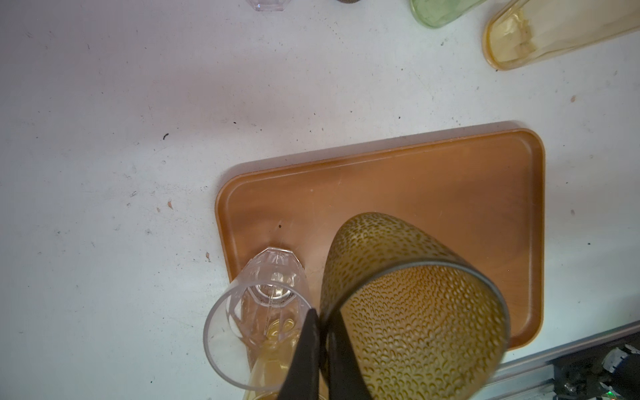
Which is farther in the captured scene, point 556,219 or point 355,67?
point 556,219

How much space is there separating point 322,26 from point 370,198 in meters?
0.174

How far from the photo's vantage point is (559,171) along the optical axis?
28.6 centimetres

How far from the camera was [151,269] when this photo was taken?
0.238 meters

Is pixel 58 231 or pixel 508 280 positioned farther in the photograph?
pixel 508 280

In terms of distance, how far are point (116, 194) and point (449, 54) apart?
1.234ft

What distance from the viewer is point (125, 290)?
0.238 metres

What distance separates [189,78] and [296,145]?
0.119m

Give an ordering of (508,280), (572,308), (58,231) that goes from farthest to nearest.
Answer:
(572,308) > (508,280) > (58,231)

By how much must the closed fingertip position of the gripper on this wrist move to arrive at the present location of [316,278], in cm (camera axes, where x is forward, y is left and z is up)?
(16.5, 0.5, -3.8)

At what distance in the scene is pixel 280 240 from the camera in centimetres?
24.8

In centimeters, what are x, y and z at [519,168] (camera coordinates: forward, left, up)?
(27.5, -24.2, 3.2)

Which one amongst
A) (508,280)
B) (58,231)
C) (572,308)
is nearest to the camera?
(58,231)

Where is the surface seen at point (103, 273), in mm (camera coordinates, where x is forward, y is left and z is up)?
(233, 227, -75)

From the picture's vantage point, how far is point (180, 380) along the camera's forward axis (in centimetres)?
25.9

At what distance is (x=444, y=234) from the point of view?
0.896 feet

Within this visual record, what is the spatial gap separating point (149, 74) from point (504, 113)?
38.6 cm

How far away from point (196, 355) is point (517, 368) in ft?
1.425

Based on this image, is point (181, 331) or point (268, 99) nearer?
point (268, 99)

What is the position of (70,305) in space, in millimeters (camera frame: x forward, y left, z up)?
(233, 261, -106)

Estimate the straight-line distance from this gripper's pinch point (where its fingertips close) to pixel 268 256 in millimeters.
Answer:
145

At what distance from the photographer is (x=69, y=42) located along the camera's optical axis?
20.3 cm

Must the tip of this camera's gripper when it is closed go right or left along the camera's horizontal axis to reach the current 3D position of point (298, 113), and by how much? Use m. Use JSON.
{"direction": "left", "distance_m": 0.024}

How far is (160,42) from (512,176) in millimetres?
408

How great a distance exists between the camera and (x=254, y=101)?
229mm

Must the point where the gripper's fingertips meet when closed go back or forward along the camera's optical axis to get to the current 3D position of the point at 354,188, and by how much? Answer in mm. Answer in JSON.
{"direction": "forward", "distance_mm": 157}

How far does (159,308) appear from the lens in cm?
24.5
